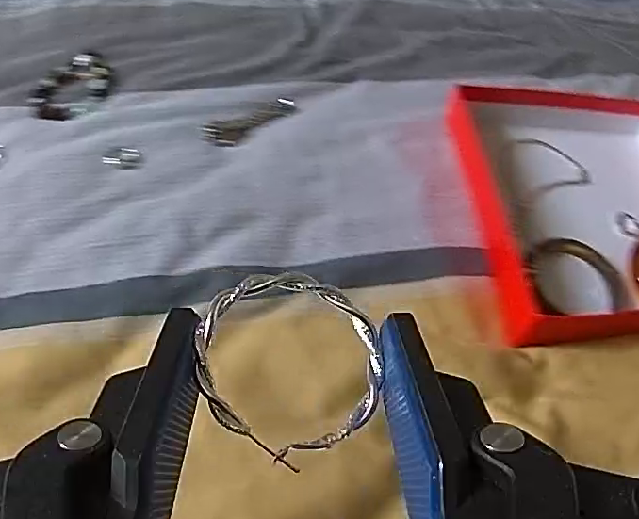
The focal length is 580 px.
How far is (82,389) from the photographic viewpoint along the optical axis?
10.76 inches

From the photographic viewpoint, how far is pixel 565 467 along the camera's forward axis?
7.6 cm

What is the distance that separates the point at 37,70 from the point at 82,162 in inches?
5.18

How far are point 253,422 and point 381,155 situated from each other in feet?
0.744

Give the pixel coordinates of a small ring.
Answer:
(121,158)

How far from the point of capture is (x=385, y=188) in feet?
1.315

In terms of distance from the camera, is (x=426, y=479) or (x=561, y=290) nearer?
(x=426, y=479)

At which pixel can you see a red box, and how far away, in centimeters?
(496, 234), 35.8 centimeters

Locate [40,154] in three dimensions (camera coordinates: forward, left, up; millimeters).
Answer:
(370, 195, 69)

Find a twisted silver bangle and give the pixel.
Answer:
[222,389]

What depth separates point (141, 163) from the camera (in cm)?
38.1

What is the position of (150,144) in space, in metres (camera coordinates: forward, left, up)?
(0.395, 0.120, 0.080)

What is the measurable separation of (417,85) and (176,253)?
0.273m

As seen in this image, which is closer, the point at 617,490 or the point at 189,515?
the point at 617,490

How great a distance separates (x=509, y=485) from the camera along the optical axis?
0.244ft

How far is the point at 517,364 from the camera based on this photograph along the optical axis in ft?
1.062

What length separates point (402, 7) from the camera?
23.07 inches

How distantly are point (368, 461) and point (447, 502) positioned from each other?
0.675 feet

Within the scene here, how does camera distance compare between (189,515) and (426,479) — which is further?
(189,515)

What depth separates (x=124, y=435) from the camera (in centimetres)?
8.1

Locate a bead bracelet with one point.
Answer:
(76, 89)
